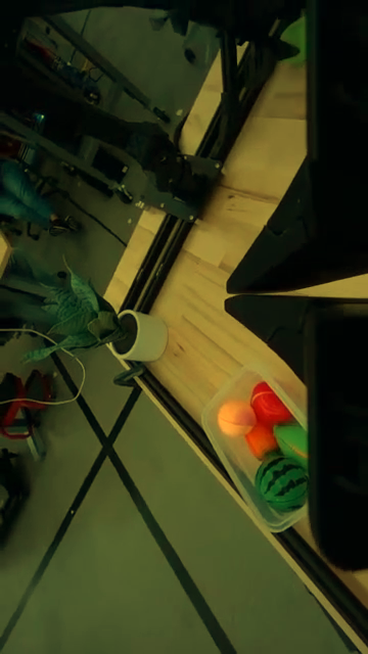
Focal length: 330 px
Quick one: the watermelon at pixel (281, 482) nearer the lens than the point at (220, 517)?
Yes

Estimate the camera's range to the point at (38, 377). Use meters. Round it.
2.9

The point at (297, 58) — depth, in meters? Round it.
0.6

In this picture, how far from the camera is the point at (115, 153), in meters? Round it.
2.5

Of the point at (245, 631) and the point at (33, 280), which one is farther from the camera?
point at (33, 280)

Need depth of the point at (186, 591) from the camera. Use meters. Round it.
1.5

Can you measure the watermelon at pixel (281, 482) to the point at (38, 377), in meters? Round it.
2.9

